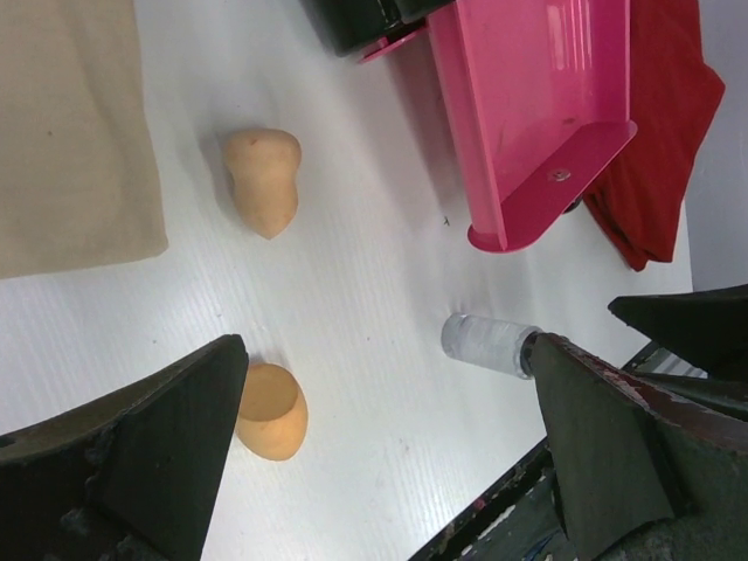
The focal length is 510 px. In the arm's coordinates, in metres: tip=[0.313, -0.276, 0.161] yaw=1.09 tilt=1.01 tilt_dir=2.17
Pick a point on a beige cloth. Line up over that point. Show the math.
Beige cloth: pixel (27, 181)
Going straight down, the gripper lands at: (220, 308)
Gap right in the image ≈ -0.083 m
Gap up in the image ≈ 0.058 m
Image right, in the arm's axes = (cos(yaw), sin(yaw)) = (cos(1.09), sin(1.09)) = (0.462, 0.887)
Image up, in the arm's axes = (-sin(yaw), cos(yaw)) = (-0.887, 0.462)
Move = gap right * image right + gap up * image up = -0.083 * (0.462, 0.887) + 0.058 * (-0.887, 0.462) = (-0.090, -0.047) m
New position = tip + move = (0.313, -0.276) + (-0.090, -0.047) = (0.223, -0.323) m
Length of the move = sqrt((-0.090)^2 + (-0.047)^2) = 0.102 m
Lined up already (within 0.02 m)? 0.102 >= 0.02, so no
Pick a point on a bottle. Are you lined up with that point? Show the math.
Bottle: pixel (484, 341)
Going straight down, the gripper lands at: (220, 308)
Gap right in the image ≈ 0.165 m
Gap up in the image ≈ -0.030 m
Image right, in the arm's axes = (cos(yaw), sin(yaw)) = (cos(1.09), sin(1.09)) = (0.462, 0.887)
Image up, in the arm's axes = (-sin(yaw), cos(yaw)) = (-0.887, 0.462)
Move = gap right * image right + gap up * image up = 0.165 * (0.462, 0.887) + (-0.030) * (-0.887, 0.462) = (0.103, 0.132) m
New position = tip + move = (0.313, -0.276) + (0.103, 0.132) = (0.416, -0.144) m
Length of the move = sqrt(0.103^2 + 0.132^2) = 0.167 m
Lined up (within 0.02 m)? 0.167 >= 0.02, so no
